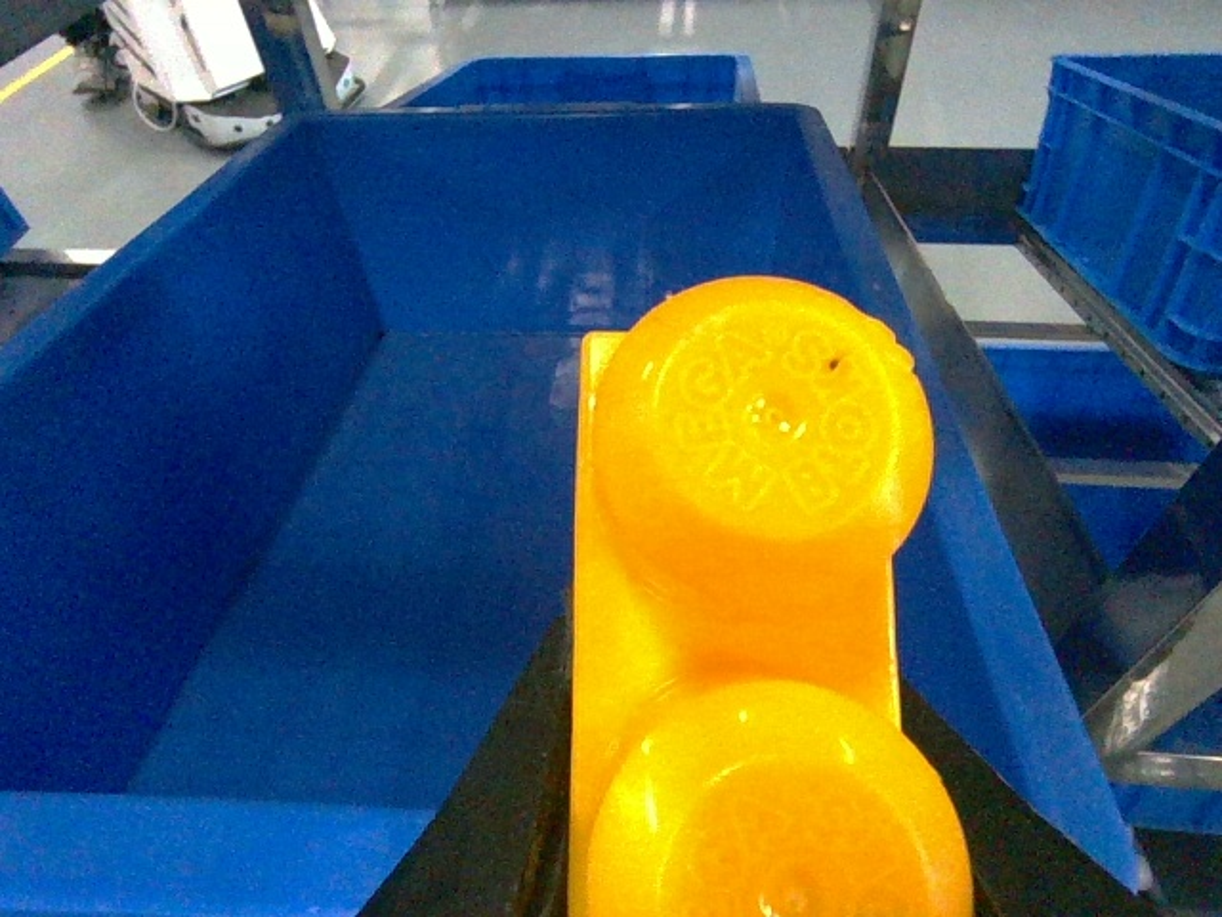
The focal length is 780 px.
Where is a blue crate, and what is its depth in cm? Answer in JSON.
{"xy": [663, 77], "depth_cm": 86.1}
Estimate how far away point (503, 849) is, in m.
0.063
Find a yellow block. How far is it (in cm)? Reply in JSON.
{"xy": [757, 434], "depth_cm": 6.0}
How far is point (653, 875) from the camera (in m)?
0.058
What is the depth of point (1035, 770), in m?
0.166
